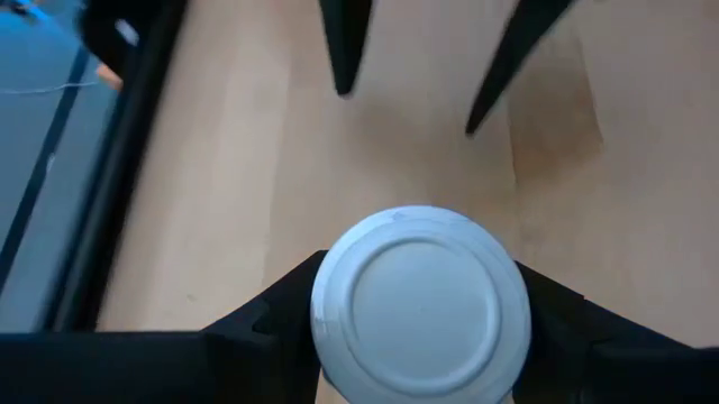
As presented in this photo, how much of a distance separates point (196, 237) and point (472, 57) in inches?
8.13

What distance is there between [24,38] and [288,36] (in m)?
2.30

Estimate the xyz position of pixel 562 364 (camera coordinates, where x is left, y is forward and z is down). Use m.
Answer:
(-0.036, 0.066, 0.029)

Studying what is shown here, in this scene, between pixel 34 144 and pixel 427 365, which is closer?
pixel 427 365

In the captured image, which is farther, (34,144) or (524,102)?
(34,144)

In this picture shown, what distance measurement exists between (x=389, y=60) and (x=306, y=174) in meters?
0.10

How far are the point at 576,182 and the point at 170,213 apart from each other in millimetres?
239

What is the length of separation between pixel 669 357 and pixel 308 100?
22.8cm

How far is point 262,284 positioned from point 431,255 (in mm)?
150

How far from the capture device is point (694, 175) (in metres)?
0.18

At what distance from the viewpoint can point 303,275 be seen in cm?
8.7

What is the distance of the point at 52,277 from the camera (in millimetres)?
209

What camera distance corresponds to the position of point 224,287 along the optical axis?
205 mm

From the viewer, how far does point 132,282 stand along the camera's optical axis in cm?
21.6

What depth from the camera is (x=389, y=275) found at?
0.242 feet

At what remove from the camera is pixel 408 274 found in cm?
7.4

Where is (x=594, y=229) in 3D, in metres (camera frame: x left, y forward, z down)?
(-0.118, 0.183, 0.012)

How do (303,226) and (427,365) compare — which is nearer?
(427,365)

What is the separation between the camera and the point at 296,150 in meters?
0.23

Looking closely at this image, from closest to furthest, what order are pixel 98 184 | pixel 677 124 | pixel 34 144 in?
pixel 677 124 < pixel 98 184 < pixel 34 144

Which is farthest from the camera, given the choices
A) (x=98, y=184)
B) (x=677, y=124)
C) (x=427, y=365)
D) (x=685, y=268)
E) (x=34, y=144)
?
(x=34, y=144)

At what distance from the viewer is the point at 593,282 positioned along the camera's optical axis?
0.574 ft

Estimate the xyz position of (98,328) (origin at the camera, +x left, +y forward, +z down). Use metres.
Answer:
(0.154, 0.210, 0.071)
